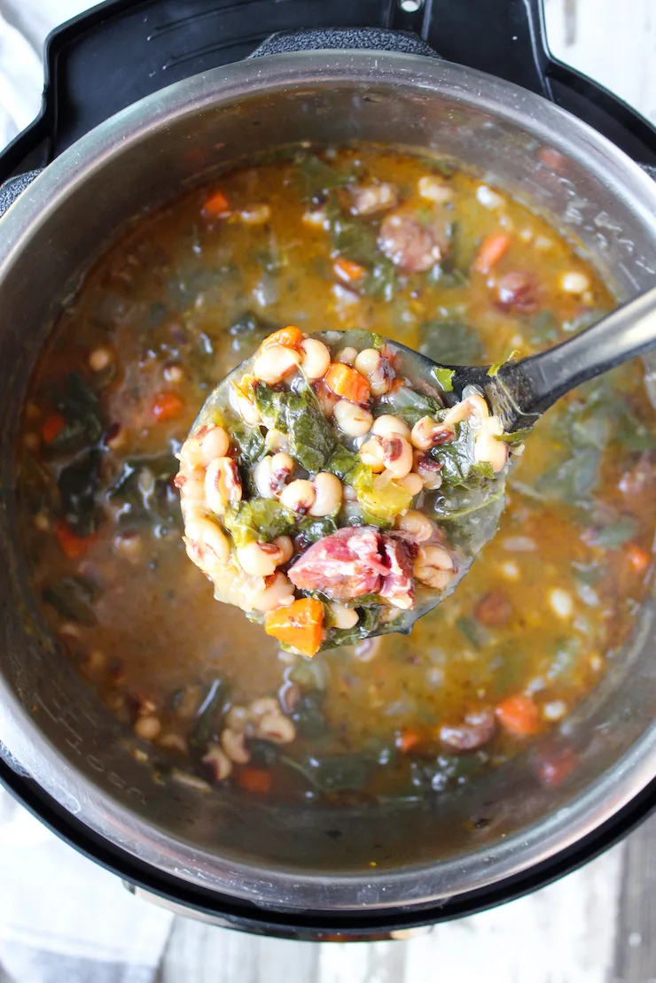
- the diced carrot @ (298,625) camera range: 35.1 centimeters
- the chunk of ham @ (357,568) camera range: 33.6 centimeters
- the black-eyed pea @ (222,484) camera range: 34.9 centimeters
